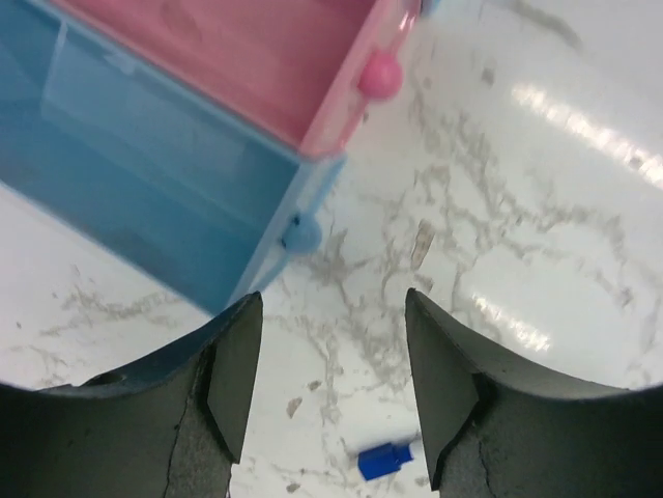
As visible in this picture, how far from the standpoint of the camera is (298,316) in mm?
235

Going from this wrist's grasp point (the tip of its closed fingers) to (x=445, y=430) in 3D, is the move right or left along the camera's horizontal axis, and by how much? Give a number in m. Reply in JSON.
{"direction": "right", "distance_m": 0.027}

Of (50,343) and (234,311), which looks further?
(50,343)

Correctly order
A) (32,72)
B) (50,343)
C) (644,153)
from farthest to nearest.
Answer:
(50,343) > (32,72) > (644,153)

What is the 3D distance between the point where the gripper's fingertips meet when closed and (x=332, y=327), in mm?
87

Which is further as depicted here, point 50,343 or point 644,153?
point 50,343

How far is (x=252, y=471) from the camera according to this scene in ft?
0.877

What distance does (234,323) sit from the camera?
0.109m

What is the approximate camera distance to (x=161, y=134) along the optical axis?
0.718 ft

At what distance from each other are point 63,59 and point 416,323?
231mm

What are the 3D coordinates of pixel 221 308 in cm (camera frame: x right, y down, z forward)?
(-4.8, 2.4, 16.6)

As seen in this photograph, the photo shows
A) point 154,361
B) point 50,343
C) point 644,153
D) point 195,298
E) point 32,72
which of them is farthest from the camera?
point 50,343

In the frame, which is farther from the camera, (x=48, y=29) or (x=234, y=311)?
(x=48, y=29)

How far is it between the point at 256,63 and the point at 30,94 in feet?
0.413

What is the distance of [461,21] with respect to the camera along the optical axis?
0.185 meters

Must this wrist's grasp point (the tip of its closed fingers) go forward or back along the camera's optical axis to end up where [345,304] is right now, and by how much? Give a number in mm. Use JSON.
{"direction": "forward", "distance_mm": 79}

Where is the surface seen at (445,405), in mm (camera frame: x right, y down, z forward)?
(25, 36, 94)

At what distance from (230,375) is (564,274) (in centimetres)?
17.7

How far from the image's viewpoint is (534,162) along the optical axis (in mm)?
195

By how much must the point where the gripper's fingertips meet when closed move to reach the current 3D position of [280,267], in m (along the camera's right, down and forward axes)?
(-0.030, -0.009, 0.076)

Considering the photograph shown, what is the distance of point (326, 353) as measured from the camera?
0.779 feet

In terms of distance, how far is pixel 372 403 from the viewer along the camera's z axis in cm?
24.0

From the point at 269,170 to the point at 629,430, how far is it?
19.5 centimetres

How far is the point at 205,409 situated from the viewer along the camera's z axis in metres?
0.084

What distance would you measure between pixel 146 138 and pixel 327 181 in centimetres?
10.3

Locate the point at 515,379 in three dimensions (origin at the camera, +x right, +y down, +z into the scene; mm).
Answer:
(32, 23, 72)

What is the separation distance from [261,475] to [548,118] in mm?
270
